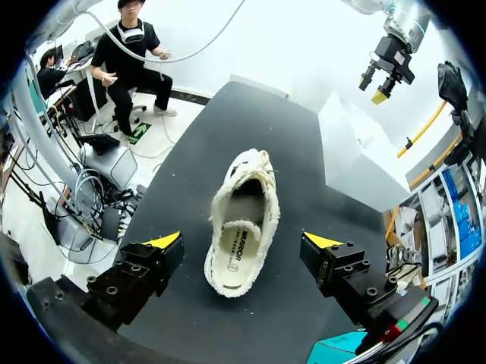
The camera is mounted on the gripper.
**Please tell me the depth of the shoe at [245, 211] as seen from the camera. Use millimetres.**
Along the camera's viewing axis, the shoe at [245, 211] is 219 mm out.

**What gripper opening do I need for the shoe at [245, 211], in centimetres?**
The shoe at [245, 211] is approximately 8.0 cm in width.

